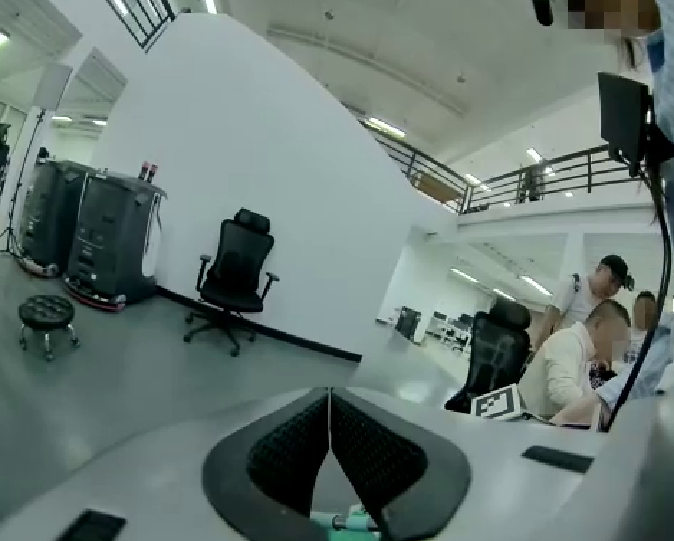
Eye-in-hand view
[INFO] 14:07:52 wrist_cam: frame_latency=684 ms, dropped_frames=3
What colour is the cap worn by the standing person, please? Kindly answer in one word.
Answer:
Black
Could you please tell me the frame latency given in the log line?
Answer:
684 ms
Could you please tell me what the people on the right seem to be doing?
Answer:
Gathering closely, perhaps working on something together
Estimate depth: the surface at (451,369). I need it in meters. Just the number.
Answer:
3.5
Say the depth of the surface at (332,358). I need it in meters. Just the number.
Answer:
2.2
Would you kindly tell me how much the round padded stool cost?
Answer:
I can't tell its price from the photo.
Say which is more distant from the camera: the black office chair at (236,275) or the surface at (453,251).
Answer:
surface at (453,251)
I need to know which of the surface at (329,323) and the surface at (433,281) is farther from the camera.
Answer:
surface at (433,281)
